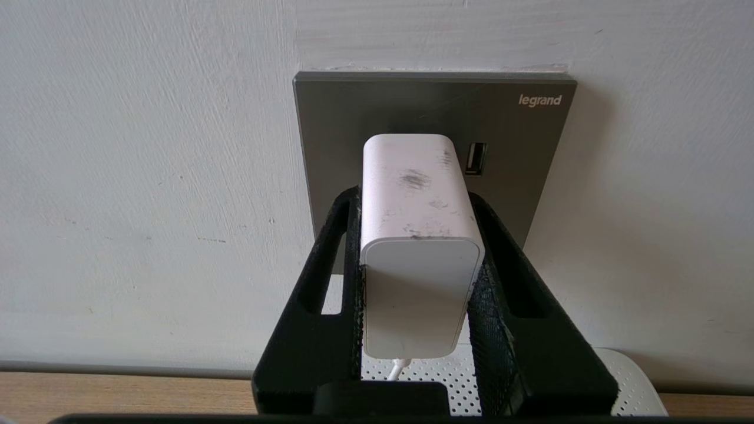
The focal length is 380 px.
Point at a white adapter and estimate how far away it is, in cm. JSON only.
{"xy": [412, 194], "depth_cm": 10.4}
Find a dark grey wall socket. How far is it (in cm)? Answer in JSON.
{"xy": [518, 141], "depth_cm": 13.6}
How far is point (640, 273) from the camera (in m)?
0.18
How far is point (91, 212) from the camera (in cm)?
18.5
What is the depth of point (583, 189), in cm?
15.6
